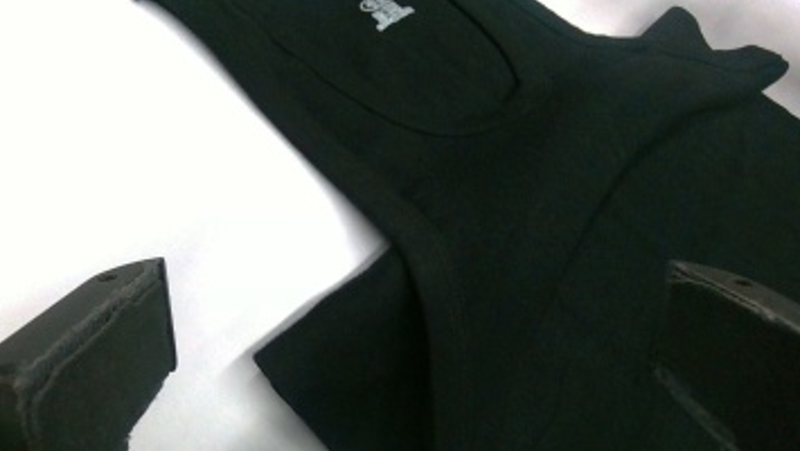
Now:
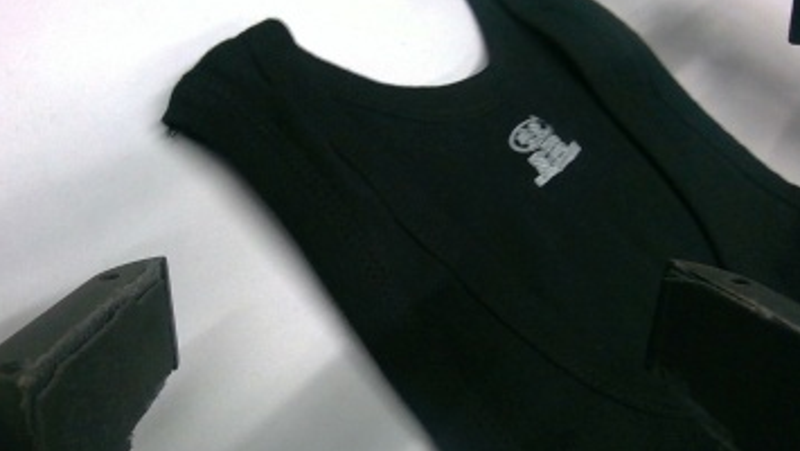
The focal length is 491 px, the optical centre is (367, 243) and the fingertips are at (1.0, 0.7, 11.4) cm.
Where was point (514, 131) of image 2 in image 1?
[364, 0]
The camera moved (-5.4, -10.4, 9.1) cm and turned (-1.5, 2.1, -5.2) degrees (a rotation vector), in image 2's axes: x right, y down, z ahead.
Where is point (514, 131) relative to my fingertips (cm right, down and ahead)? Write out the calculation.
In image 1: (364, 0)
Lens distortion: small
Without the rotation = (364, 0) rotated by (1.5, -2.1, 5.2) degrees = (369, -16)
Disparity in y = -16 - 131 = -147 px
Pixels from centre = -16 - 243 = -259 px
Depth = (focal length · move down - pixels from centre · move ahead) / disparity = (491 · (-10.4) - (-259) · 9.1) / (-147) = (-5106.4 - (-2356.9)) / (-147) = -2749.5 / (-147) = 18.7 cm
Right of the camera = (x - centre x) · depth / focal length = (514 - 367) · 18.7 / 491 = 5.6 cm
Down from the camera = (y - centre y) · depth / focal length = (131 - 243) · 18.7 / 491 = -4.3 cm
Offset = (right, down, depth) - fingertips = (5.6, -4.3, 18.7) - (1.0, 0.7, 11.4) = (4.6, -5.0, 7.3) cm
Between the fingers? no
